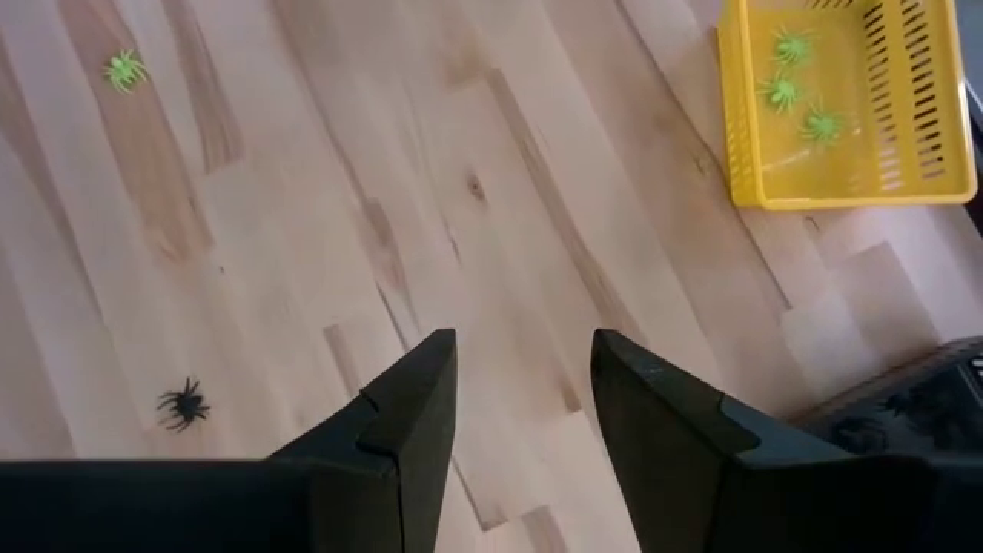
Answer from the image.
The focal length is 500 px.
Please report the distance between the fingertips and the yellow bin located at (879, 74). Use cm. 33.7 cm
Please say distance from gripper finger tip until the green spider located at (125, 74). Use cm. 38.3 cm
